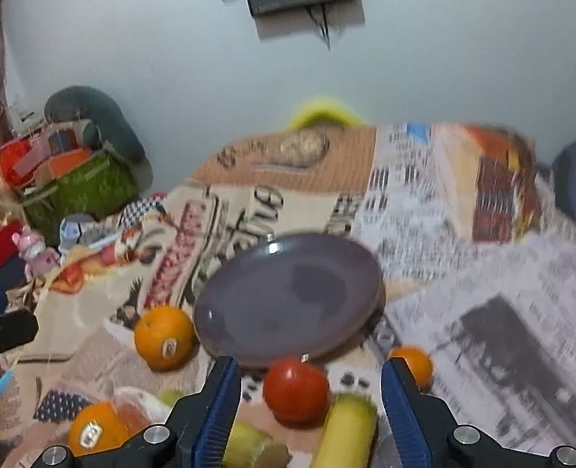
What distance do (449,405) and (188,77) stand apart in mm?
1550

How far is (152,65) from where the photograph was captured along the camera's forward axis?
1.412 m

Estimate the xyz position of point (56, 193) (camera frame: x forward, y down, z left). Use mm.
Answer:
(1325, -208, 1010)

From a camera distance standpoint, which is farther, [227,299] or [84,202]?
[84,202]

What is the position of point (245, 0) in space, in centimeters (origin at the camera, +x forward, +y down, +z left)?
(119.4, -93.6, 18.1)

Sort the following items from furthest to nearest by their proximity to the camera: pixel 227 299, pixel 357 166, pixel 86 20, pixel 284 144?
pixel 86 20 > pixel 284 144 > pixel 357 166 > pixel 227 299

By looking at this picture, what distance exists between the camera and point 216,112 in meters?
1.480

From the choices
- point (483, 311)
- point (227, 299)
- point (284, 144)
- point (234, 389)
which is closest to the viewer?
point (234, 389)

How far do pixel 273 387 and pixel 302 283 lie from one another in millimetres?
154

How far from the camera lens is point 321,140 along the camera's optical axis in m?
0.697

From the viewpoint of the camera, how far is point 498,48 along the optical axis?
1.047 m

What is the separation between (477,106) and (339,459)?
1.394 metres

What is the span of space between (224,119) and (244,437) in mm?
1456

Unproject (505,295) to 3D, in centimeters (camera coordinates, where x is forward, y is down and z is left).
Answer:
(29.3, 5.3, -20.8)

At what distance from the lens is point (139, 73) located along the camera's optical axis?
4.722 feet

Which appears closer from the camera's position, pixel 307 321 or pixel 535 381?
pixel 535 381

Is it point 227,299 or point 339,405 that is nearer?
point 339,405

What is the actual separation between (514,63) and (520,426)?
1.374 meters

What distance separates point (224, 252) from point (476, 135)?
18.51 inches

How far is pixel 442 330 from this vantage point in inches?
11.21

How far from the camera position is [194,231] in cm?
55.1

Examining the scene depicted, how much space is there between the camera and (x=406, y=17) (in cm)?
109.6

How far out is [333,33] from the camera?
1201mm
